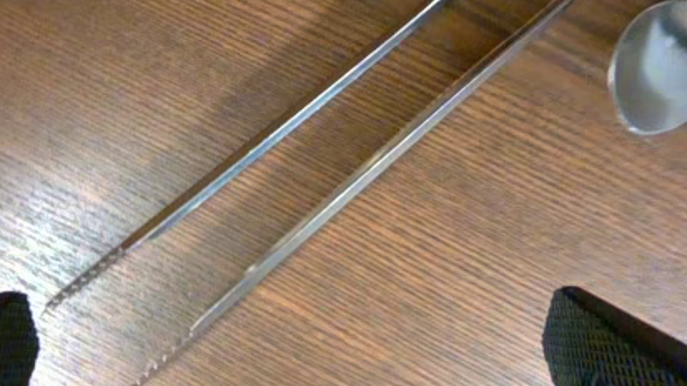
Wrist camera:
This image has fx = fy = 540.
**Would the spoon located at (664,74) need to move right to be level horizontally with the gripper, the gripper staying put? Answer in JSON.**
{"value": false}

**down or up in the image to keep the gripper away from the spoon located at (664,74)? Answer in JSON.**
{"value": "down"}

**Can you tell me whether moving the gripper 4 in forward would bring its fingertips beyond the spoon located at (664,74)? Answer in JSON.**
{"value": true}

